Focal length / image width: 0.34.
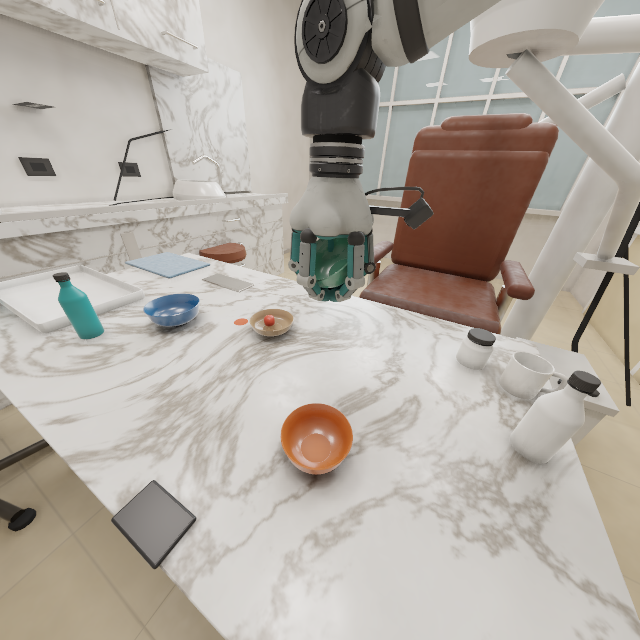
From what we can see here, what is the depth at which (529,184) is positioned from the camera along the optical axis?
127.5 centimetres

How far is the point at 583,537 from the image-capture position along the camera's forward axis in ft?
1.114

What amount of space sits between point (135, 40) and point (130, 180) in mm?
874

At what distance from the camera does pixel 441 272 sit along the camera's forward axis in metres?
1.680

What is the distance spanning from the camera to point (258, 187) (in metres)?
3.242

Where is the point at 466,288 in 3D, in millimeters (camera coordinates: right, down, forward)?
(881, -189, 1461)

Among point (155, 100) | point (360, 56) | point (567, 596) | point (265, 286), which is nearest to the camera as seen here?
point (360, 56)

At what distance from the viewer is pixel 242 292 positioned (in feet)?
3.156

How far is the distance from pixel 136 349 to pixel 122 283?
44.5 centimetres

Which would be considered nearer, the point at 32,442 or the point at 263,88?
the point at 32,442

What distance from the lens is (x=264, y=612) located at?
0.885ft

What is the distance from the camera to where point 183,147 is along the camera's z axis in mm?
2259

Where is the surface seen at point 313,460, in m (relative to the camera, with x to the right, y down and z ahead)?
(-0.011, 0.236, 0.407)

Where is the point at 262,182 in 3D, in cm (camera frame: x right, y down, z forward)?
(-77.6, -185.6, 327.9)

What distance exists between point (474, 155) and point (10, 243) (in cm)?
244.5

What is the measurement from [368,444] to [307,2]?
1.806ft

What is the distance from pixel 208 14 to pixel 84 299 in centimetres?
310.5

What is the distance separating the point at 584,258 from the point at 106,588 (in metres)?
2.348

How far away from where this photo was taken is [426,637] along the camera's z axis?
26.0cm

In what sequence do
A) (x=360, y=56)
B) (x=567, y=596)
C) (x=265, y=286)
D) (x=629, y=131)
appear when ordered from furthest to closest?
(x=629, y=131) > (x=265, y=286) > (x=567, y=596) > (x=360, y=56)

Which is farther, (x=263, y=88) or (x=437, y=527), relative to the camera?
(x=263, y=88)

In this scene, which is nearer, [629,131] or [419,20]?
[419,20]

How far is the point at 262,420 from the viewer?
1.561ft
